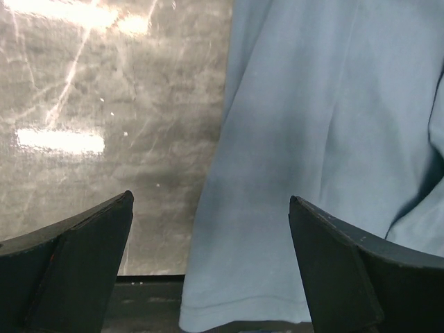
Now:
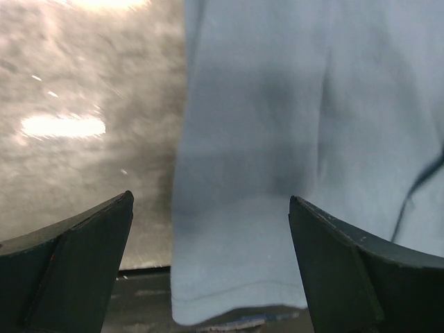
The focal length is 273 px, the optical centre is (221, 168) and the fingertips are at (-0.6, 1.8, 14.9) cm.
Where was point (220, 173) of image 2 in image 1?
[240, 193]
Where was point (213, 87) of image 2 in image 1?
[242, 121]
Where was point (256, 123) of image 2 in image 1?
[274, 154]
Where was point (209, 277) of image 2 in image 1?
[218, 287]
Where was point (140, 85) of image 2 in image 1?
[183, 113]
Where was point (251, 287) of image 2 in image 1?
[254, 300]
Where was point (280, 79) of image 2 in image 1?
[296, 122]
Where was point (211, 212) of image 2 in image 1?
[227, 227]
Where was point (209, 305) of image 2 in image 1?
[215, 315]
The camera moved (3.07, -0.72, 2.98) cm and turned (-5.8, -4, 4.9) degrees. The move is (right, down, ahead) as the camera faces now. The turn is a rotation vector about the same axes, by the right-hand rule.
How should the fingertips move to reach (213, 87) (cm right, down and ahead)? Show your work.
Match in image 1: (242, 121)
Lens distortion: small
Corrected for the turn = (242, 121) rotated by (5.8, 4, -4.9) degrees = (257, 89)
Disparity in x = 257 − 213 = 44 px
Pixels from centre = 257 − 221 = 36 px
Depth = (focal length × move right − pixels from centre × move ahead) ÷ disparity = (273 × 3.07 − 36 × 2.98) ÷ 44 = (838.11 − 107.28) ÷ 44 = 730.83 ÷ 44 = 16.6 cm
Right of the camera = (x − centre x) × depth ÷ focal length = (213 − 221) × 16.6 ÷ 273 = -0.5 cm
Down from the camera = (y − centre y) × depth ÷ focal length = (87 − 168) × 16.6 ÷ 273 = -4.9 cm
From the fingertips = (right, down, depth) − fingertips = (-0.5, -4.9, 16.6) − (-0.6, 1.8, 14.9) = (0.1, -6.7, 1.7) cm
Between the fingers? no
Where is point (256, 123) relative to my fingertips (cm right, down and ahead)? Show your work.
Match in image 1: (274, 154)
Lens distortion: small
Corrected for the turn = (274, 154) rotated by (5.8, 4, -4.9) degrees = (292, 120)
Disparity in x = 292 − 256 = 36 px
Pixels from centre = 292 − 221 = 71 px
Depth = (focal length × move right − pixels from centre × move ahead) ÷ disparity = (273 × 3.07 − 71 × 2.98) ÷ 36 = (838.11 − 211.58) ÷ 36 = 626.53 ÷ 36 = 17.4 cm
Right of the camera = (x − centre x) × depth ÷ focal length = (256 − 221) × 17.4 ÷ 273 = 2.2 cm
Down from the camera = (y − centre y) × depth ÷ focal length = (123 − 168) × 17.4 ÷ 273 = -2.9 cm
From the fingertips = (right, down, depth) − fingertips = (2.2, -2.9, 17.4) − (-0.6, 1.8, 14.9) = (2.8, -4.7, 2.5) cm
Between the fingers? no
